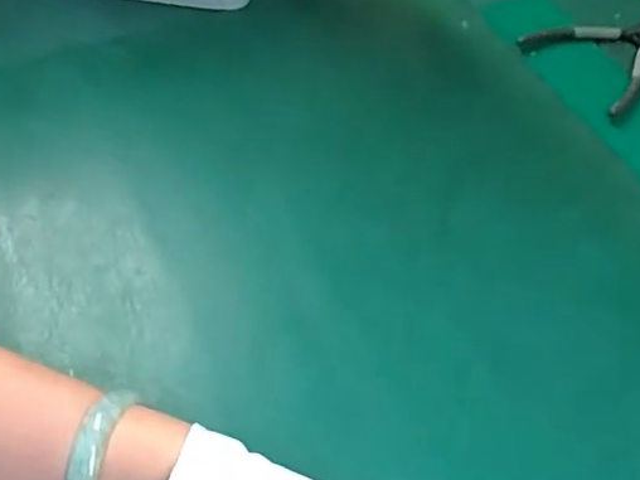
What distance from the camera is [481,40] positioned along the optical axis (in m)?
0.63

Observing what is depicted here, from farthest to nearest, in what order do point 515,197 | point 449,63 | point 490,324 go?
point 449,63, point 515,197, point 490,324

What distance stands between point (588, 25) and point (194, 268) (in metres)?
0.44

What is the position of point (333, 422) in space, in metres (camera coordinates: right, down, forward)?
(0.007, 0.111, 0.425)

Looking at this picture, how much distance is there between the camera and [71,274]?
0.46 metres

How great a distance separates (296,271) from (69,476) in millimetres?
207

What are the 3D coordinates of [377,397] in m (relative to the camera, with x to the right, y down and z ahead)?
(0.034, 0.098, 0.439)

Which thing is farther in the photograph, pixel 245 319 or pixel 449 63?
pixel 449 63

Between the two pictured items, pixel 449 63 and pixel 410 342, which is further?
pixel 449 63

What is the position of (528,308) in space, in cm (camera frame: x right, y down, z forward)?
(14.0, 4.6, 48.6)

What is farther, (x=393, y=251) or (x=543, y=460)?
(x=393, y=251)

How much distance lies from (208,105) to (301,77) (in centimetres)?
7.8

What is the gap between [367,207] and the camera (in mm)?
507

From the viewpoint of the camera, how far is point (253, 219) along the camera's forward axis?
497mm

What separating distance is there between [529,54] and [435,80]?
0.11m

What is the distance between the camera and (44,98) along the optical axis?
1.776ft

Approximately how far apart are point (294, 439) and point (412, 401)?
0.08 meters

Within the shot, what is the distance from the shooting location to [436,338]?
1.533 ft

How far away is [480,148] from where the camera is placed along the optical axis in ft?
1.79

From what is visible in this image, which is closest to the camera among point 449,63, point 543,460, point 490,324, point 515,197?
point 543,460

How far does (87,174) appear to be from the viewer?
1.679ft

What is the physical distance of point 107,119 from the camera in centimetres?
53.9

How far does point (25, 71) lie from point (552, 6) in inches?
18.78
